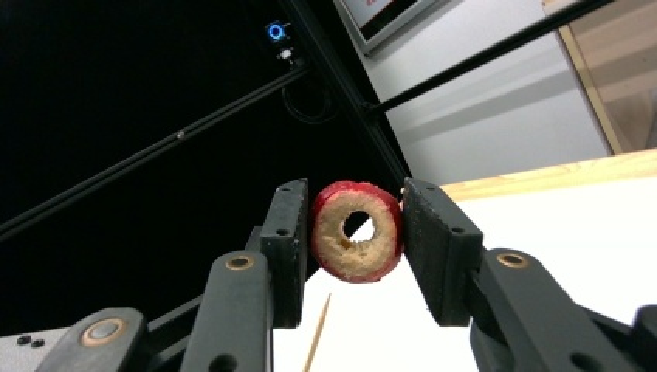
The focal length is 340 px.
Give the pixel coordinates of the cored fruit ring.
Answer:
[357,231]

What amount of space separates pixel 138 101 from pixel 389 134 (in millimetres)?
1075

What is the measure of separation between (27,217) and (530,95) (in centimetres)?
173.2

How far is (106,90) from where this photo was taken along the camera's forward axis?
105.3 centimetres

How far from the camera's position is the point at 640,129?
1156mm

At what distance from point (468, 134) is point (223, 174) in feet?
3.677

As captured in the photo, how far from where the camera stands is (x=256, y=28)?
1.361 meters

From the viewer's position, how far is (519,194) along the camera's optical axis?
0.410 m

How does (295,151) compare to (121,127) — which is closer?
(121,127)

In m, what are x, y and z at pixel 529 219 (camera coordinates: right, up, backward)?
(0.212, -0.036, -0.354)

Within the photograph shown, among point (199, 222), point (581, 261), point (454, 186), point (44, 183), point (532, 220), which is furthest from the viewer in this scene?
point (199, 222)

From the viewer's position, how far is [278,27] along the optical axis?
1.380 m

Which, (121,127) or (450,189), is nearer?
(450,189)

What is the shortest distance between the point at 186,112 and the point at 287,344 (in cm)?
100.0

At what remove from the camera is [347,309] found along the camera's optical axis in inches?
15.70

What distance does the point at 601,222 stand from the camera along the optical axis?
11.46 inches

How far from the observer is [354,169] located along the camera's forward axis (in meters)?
1.549

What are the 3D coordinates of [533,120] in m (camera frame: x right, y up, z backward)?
(0.838, 0.266, -1.363)
